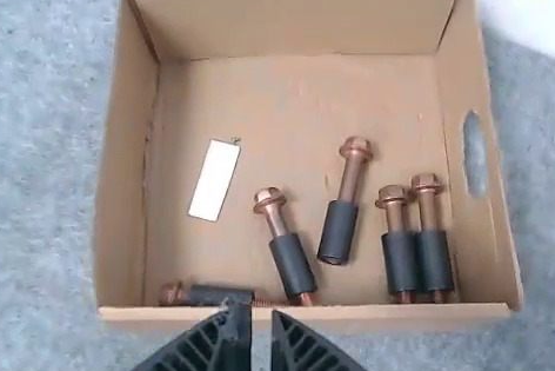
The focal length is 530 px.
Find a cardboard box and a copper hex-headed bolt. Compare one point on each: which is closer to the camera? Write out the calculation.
Cardboard box: pixel (288, 61), depth ≈ 34.6 cm
Copper hex-headed bolt: pixel (393, 199), depth ≈ 31.0 cm
Depths: 31.0 < 34.6
Closer: copper hex-headed bolt
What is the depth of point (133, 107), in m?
0.300
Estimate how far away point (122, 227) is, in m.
0.280
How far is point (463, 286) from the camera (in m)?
0.296
